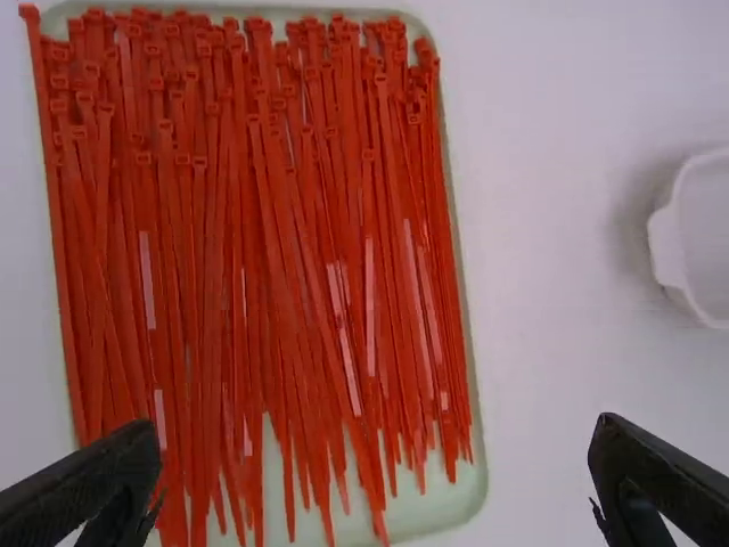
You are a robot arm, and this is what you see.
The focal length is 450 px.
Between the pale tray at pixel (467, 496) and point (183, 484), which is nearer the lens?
point (183, 484)

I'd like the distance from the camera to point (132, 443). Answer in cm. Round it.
8 cm

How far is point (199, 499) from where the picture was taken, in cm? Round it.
28 cm

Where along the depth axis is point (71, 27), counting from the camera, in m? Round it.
0.27 m

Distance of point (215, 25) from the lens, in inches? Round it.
12 in

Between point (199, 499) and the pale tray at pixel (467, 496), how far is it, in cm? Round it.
19 cm

